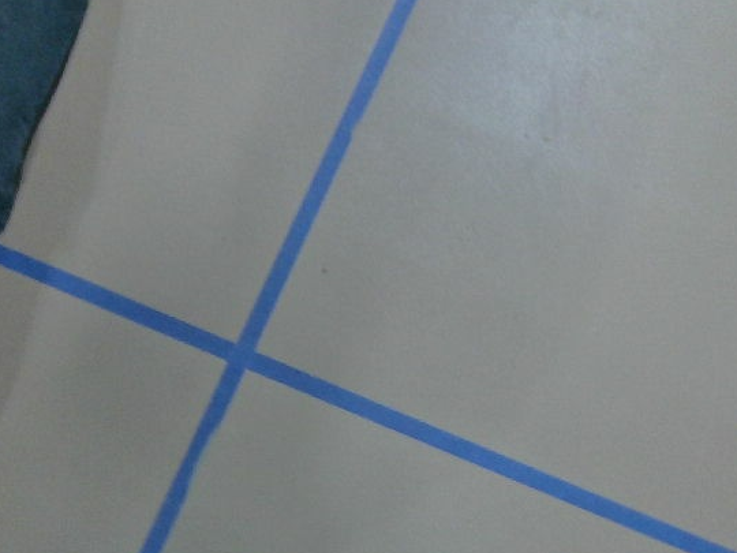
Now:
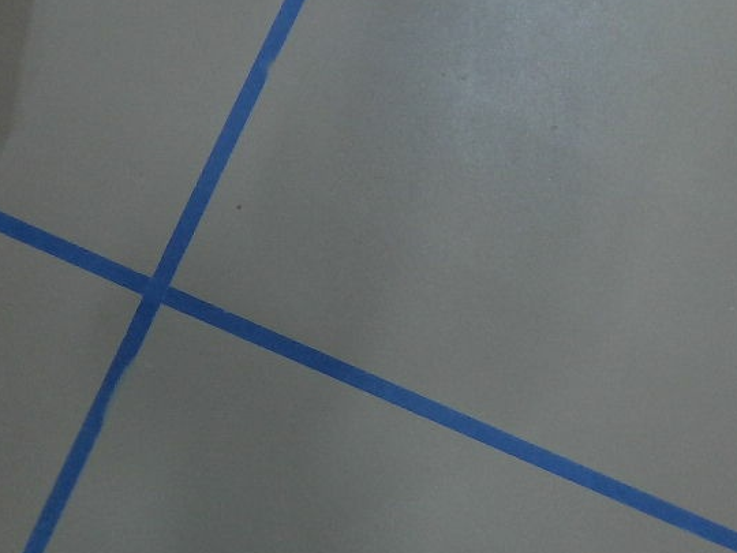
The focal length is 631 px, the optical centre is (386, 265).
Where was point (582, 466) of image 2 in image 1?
[667, 530]
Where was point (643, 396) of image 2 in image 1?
[727, 459]
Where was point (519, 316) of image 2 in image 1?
[604, 379]
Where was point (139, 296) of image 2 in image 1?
[224, 362]
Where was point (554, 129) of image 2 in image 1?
[637, 191]
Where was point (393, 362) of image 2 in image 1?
[479, 427]
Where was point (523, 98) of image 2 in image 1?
[605, 161]
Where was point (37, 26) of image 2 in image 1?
[119, 88]
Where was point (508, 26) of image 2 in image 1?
[590, 88]
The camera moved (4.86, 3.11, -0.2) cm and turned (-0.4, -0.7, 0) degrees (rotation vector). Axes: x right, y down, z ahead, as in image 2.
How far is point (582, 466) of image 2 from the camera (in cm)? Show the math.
In image 1: (667, 530)
Lens distortion: small
Corrected for the turn = (667, 530) rotated by (0.4, 0.7, 0) degrees = (675, 526)
Disparity in x = 675 - 582 = 93 px
Pixels from centre = 675 - 386 = 289 px
Depth = (focal length * move right - pixels from centre * move ahead) / disparity = (631 * 4.86 - 289 * (-0.2)) / 93 = (3066.66 - (-57.8)) / 93 = 3124.46 / 93 = 33.6 cm
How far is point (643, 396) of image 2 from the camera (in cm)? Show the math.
In image 1: (727, 459)
Lens distortion: small
Corrected for the turn = (727, 459) rotated by (0.4, 0.7, 0) degrees = (736, 455)
Disparity in x = 736 - 643 = 93 px
Pixels from centre = 736 - 386 = 350 px
Depth = (focal length * move right - pixels from centre * move ahead) / disparity = (631 * 4.86 - 350 * (-0.2)) / 93 = (3066.66 - (-70)) / 93 = 3136.66 / 93 = 33.7 cm
